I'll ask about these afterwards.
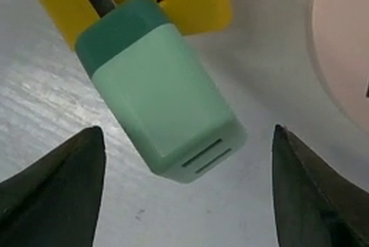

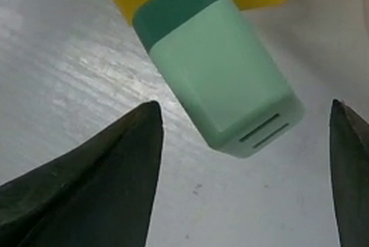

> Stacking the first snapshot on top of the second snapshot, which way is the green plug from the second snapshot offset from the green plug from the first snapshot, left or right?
Right.
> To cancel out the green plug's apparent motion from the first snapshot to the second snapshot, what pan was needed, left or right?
Right.
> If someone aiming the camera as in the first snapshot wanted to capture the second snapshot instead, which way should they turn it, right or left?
Left.
